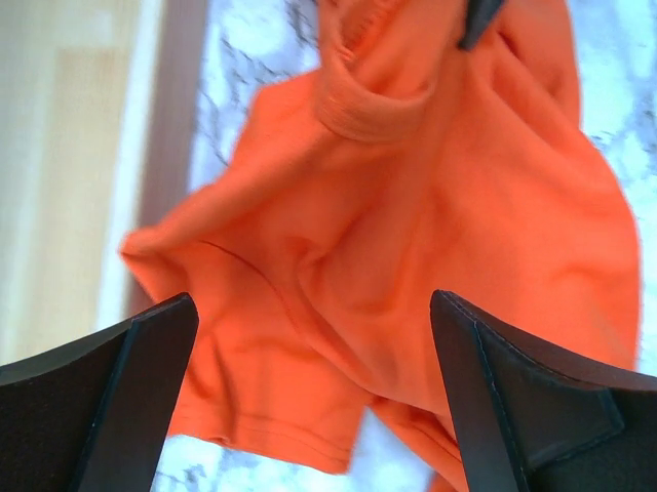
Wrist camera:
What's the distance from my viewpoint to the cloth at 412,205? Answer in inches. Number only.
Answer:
7.4
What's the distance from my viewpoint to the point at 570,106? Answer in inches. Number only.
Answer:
8.3
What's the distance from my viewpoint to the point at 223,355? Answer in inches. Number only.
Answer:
8.7
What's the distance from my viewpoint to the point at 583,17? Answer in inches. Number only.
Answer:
9.9
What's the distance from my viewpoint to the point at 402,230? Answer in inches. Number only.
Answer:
7.5
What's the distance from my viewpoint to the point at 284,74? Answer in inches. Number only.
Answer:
10.1
